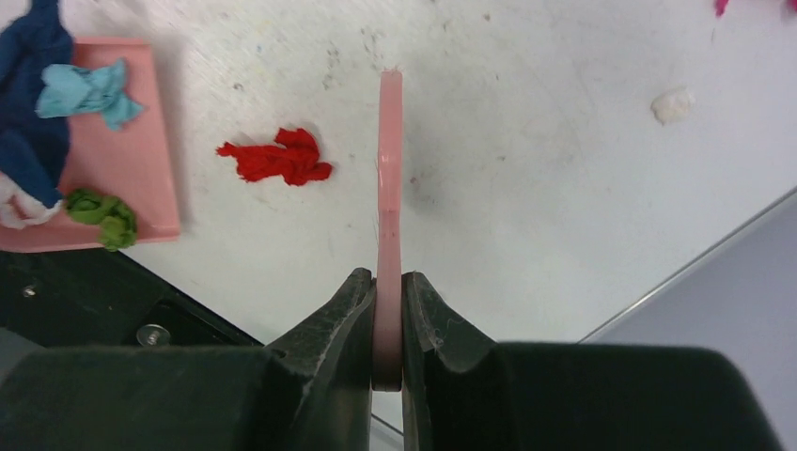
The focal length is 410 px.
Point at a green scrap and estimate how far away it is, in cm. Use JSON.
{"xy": [104, 214], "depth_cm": 28.5}
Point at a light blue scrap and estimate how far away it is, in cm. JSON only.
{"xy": [90, 90], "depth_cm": 25.3}
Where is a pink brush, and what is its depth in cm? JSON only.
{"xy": [390, 188], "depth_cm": 16.0}
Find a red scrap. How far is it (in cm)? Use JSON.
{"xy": [277, 160], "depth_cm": 31.0}
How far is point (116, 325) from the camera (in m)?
0.369
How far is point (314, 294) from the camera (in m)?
0.376
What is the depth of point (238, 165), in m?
0.312
